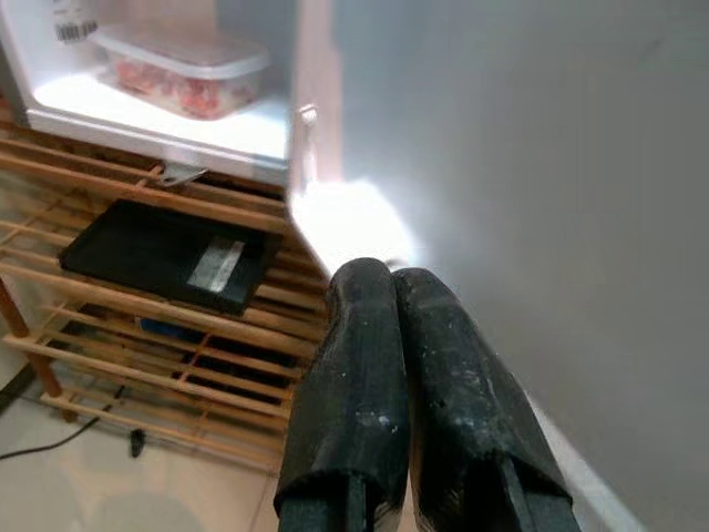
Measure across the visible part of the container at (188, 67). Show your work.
Actual size ~ 18.8 cm
Opposite edges: (92, 33), (257, 92)
Size in pixels = sqrt((257 - 92)**2 + (92 - 33)**2) = 175 px
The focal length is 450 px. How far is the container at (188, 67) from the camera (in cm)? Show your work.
Depth = focal length * actual size / size in pixels = 450 * 18.8 / 175 = 48.3 cm
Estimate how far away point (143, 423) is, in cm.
83.7
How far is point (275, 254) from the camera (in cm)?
62.1
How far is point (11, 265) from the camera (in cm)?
58.1
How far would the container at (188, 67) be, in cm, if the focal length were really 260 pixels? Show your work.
Depth = focal length * actual size / size in pixels = 260 * 18.8 / 175 = 27.9 cm
